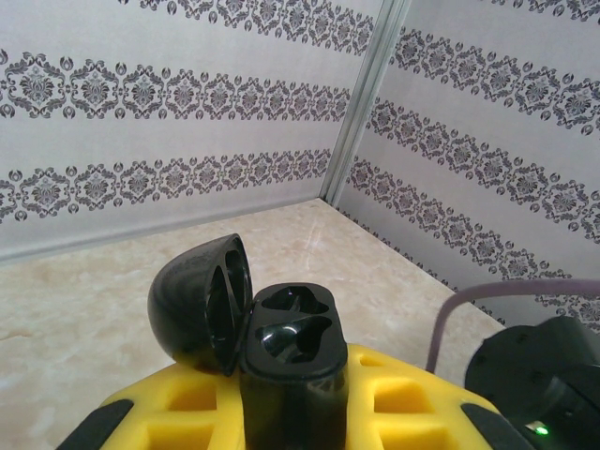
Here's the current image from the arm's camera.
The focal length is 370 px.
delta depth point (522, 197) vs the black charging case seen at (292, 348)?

53.0 cm.

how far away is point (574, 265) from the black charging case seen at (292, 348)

66.7 cm.

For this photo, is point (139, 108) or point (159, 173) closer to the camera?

Point (139, 108).

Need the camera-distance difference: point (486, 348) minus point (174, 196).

-38.6 cm.

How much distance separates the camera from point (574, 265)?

57.6 cm.

